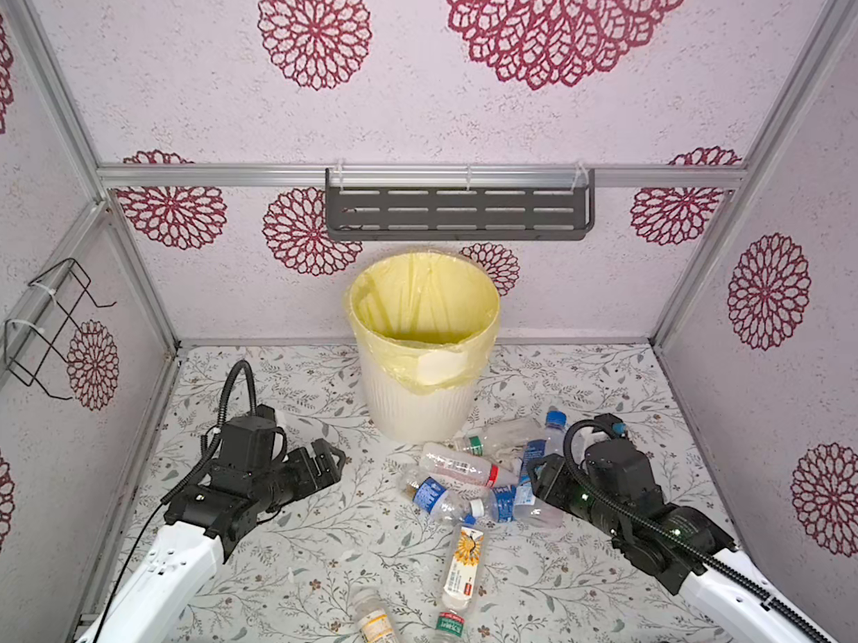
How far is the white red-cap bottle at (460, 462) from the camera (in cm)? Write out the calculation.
True size ≈ 15.4 cm
Opposite edges: (421, 451), (500, 473)
Apparent size = √((500 − 421)² + (473 − 451)²) = 82 px
Focal length ≈ 520 px
Depth = focal length × true size ÷ apparent size = 520 × 15.4 ÷ 82 = 97.7 cm
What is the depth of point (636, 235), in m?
1.074
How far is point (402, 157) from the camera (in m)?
0.941
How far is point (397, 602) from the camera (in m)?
0.854
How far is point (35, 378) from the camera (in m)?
0.740
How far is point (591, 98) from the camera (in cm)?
86.4
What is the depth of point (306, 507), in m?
0.966
